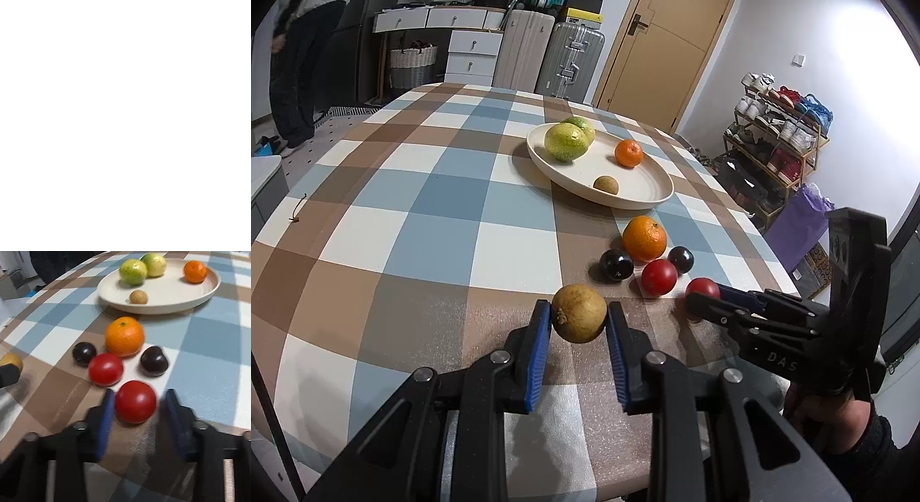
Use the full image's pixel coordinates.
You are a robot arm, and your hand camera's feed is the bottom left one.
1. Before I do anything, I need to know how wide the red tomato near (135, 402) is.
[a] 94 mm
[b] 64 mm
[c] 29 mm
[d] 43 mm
c
